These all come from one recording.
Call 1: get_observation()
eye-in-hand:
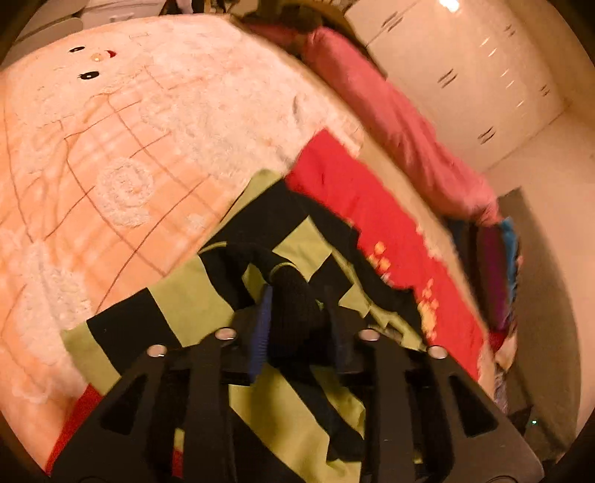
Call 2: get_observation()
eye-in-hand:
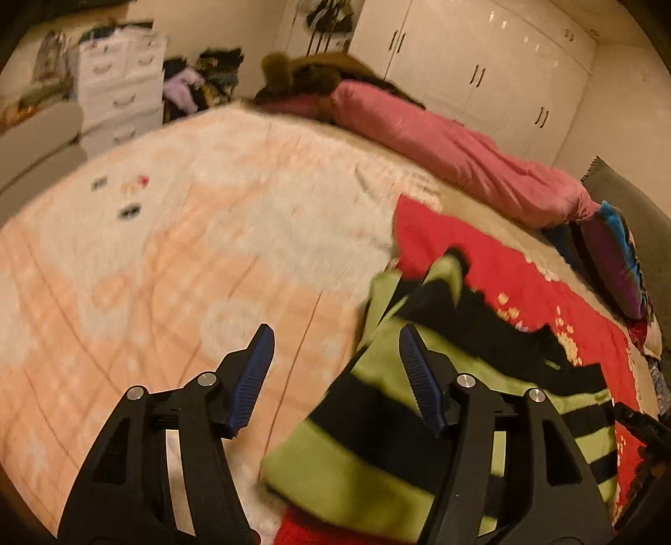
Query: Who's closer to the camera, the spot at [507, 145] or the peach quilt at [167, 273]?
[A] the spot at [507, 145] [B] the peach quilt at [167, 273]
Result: B
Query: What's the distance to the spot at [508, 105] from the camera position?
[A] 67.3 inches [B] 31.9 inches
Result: A
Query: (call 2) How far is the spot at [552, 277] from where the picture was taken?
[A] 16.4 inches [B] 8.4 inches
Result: A
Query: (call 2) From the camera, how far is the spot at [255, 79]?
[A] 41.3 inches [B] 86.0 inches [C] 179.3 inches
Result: B
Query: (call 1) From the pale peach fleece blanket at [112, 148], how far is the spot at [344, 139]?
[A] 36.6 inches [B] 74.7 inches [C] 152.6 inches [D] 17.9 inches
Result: D
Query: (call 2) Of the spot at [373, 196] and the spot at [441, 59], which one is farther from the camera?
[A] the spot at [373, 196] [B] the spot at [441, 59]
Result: B
